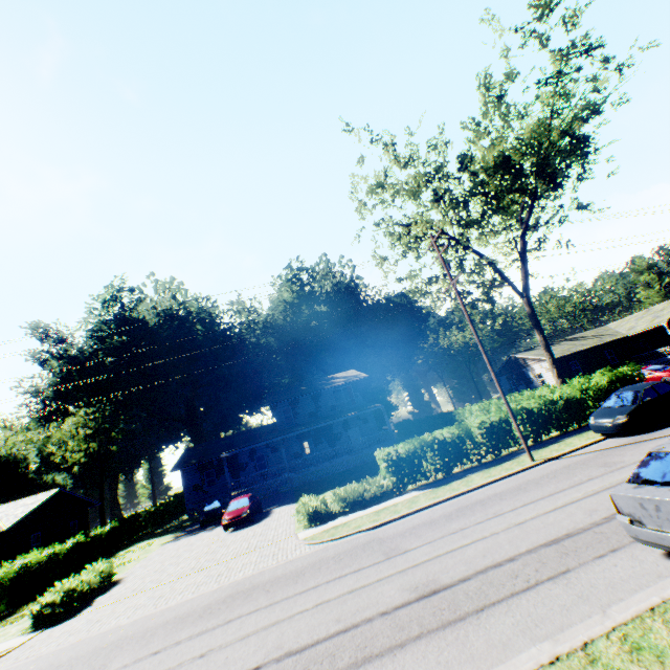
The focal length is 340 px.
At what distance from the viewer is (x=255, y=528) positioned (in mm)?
19984

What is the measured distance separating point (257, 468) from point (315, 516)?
19.6 metres

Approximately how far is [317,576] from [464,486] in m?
7.37

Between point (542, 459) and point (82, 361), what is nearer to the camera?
point (542, 459)

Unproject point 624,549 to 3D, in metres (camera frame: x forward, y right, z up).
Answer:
(6.41, 5.54, -4.10)

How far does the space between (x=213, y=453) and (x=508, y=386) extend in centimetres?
3786

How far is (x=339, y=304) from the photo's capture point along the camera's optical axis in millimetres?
62969

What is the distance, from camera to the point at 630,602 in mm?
5055

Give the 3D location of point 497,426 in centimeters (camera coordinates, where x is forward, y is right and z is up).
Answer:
(1802, 875, -493)

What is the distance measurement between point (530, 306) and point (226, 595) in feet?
75.4

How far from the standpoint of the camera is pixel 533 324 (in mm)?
22562

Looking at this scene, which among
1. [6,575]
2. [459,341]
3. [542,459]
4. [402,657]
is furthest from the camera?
[459,341]

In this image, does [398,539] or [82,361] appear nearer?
[398,539]

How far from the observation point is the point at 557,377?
21.6 metres

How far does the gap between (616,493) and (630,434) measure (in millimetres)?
11021

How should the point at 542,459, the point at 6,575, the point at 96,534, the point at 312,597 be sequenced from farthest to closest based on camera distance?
the point at 96,534, the point at 6,575, the point at 542,459, the point at 312,597

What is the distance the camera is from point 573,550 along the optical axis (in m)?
6.92

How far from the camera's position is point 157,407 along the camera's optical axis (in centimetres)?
4406

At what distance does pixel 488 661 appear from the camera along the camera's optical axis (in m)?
4.81

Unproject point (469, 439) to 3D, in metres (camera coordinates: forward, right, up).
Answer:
(17.72, 7.12, -5.51)

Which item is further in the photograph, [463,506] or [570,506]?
[463,506]

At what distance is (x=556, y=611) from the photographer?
17.5ft

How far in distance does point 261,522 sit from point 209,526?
864 centimetres
